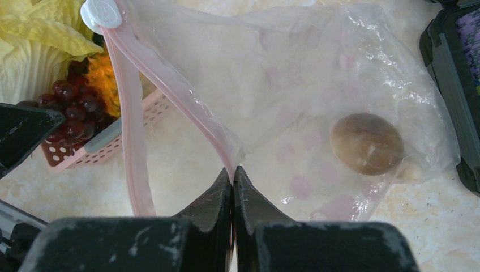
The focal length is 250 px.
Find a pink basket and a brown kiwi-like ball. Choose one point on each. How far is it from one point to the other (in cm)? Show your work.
Pink basket: at (62, 160), depth: about 32.9 cm
Brown kiwi-like ball: at (365, 138), depth: about 31.7 cm
Gap across the image: about 40.6 cm
Depth gap = 32.9 - 31.7 = 1.2 cm
Straight-line distance = sqrt(gap across the image^2 + depth gap^2) = sqrt(40.6^2 + 1.2^2) = 40.6 cm
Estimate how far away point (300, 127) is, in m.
0.338
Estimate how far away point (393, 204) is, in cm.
30.0
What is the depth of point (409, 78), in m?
0.312
